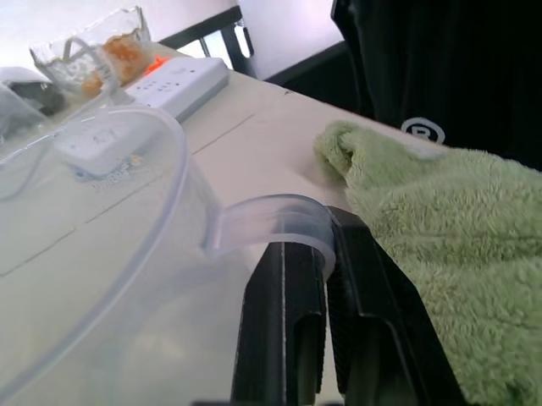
camera range to the green towel at (440, 212) (cm) = 12.9
camera range to pixel (142, 54) (cm) = 47.3
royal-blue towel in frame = false
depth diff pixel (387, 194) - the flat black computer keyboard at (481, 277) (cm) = not in the image
